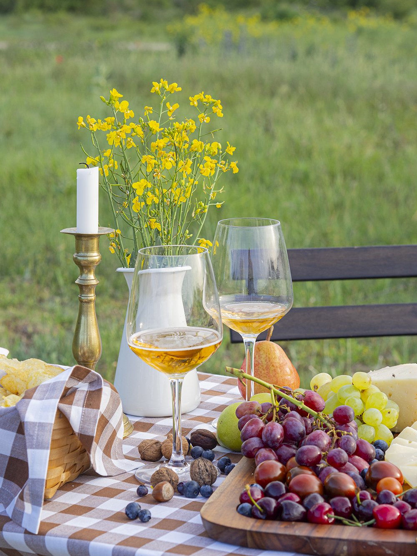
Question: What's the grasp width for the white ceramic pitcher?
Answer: about 90 mm

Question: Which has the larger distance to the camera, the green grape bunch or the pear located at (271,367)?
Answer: the pear

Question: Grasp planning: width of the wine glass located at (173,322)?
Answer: about 86 mm

